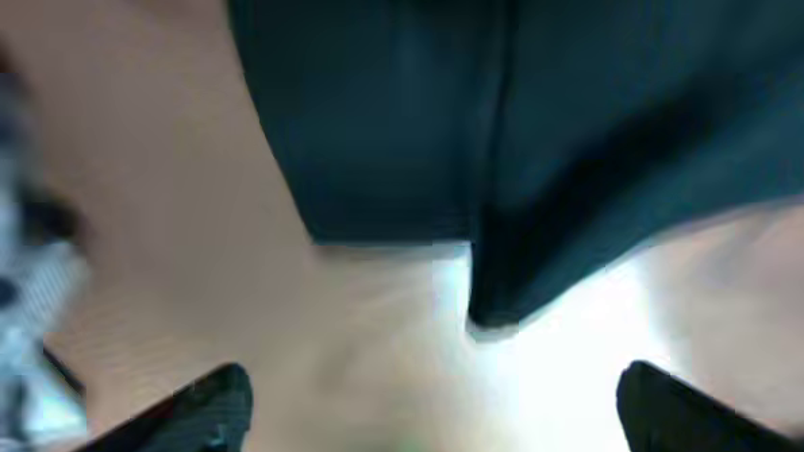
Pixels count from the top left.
(1) From fingertips to the black fabric at pixel (407, 109), what's the distance? [cm]
Solution: About 10.1 cm
